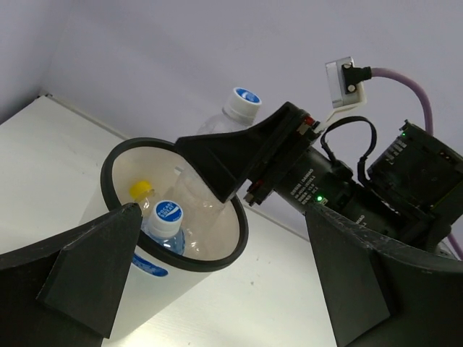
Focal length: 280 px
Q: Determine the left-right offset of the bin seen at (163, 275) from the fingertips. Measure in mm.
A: left 64 millimetres
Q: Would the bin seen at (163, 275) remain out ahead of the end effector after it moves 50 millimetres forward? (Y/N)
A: N
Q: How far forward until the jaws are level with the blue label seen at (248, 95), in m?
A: 0.147 metres
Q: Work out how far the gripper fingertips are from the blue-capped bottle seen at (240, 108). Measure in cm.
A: 13.9 centimetres
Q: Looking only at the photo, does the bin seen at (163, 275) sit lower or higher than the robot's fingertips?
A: lower
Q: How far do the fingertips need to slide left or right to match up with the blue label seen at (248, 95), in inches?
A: right 0.8 inches
